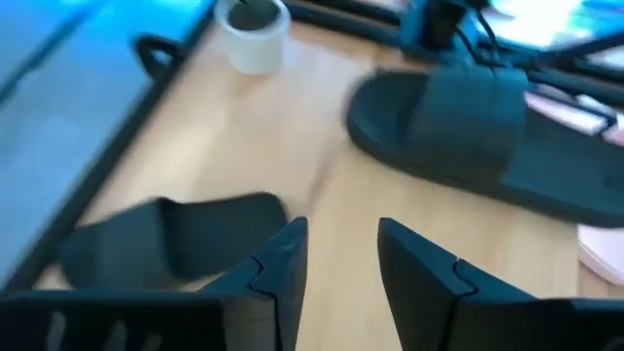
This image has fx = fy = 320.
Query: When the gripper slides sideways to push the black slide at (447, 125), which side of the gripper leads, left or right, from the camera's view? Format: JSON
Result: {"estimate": "right"}
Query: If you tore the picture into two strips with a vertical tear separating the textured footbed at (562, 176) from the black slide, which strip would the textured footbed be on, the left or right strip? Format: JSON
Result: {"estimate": "right"}
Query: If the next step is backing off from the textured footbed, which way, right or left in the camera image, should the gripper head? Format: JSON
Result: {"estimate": "left"}
